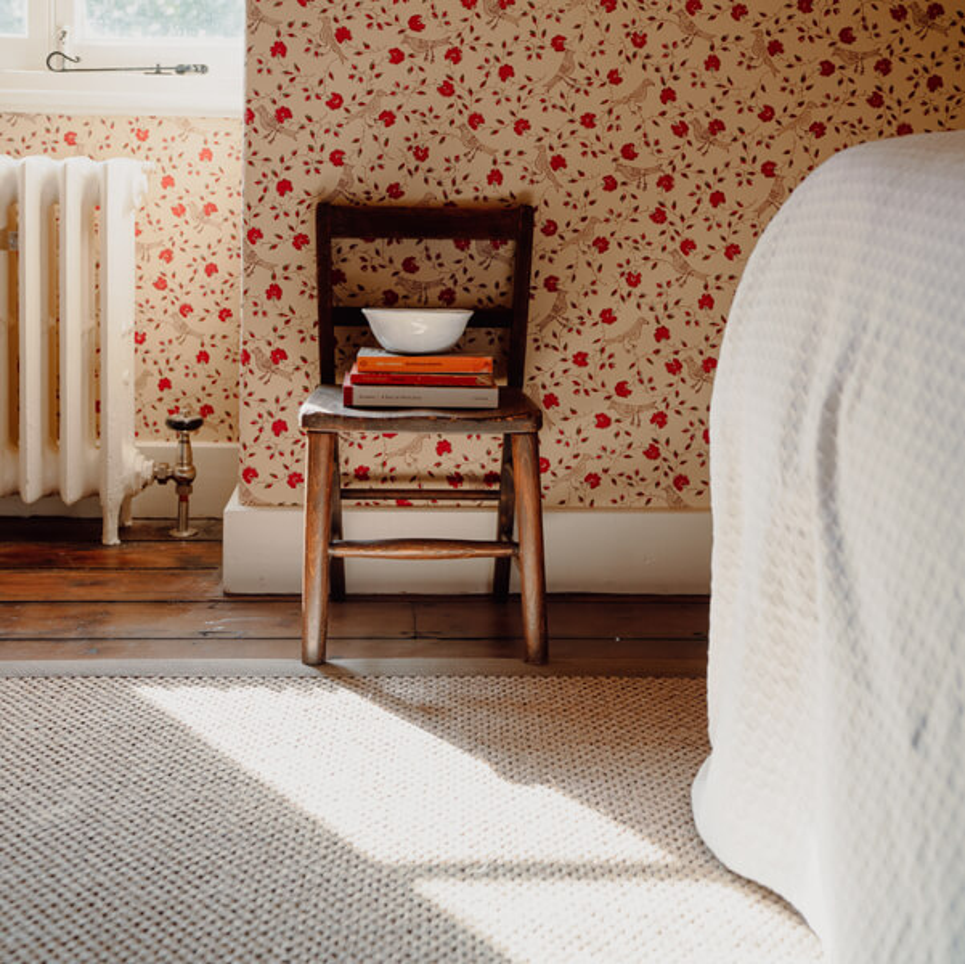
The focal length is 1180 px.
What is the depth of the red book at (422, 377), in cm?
168.7
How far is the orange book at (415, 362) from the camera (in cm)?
169.4
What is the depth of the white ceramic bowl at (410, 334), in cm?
178.7
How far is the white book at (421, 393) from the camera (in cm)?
167.9
